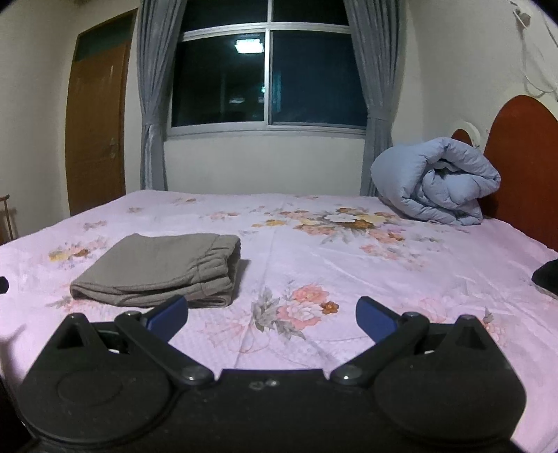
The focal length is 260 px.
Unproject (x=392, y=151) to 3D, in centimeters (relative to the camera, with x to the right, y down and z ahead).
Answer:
(58.3, -43.1, 114.2)

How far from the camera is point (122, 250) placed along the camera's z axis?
498mm

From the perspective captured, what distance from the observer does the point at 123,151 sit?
6.330ft

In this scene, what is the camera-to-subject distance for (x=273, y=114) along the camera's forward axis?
6.170 feet

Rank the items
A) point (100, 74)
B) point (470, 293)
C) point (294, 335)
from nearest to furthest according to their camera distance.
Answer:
point (294, 335), point (470, 293), point (100, 74)

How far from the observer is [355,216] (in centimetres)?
94.6

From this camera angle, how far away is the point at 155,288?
368mm

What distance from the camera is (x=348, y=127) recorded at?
183.4 cm

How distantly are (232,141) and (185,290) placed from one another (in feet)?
5.690

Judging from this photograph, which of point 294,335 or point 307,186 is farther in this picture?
point 307,186

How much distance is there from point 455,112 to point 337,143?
36.58 inches

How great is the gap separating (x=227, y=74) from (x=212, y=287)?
2.015 meters

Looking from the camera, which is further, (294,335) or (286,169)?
(286,169)

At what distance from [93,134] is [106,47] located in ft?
3.062

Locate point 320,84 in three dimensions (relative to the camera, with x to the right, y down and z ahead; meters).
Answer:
(0.364, -1.220, 1.777)

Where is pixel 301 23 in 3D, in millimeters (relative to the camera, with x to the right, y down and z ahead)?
(226, -1774, 1587)

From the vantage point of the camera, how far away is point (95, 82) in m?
1.723

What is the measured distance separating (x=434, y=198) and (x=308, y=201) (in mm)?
599

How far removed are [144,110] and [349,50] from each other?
1730 millimetres

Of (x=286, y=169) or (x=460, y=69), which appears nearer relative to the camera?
(x=460, y=69)

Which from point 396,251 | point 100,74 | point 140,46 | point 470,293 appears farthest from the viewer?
point 100,74

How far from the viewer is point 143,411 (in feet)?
0.129

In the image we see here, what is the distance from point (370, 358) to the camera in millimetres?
62
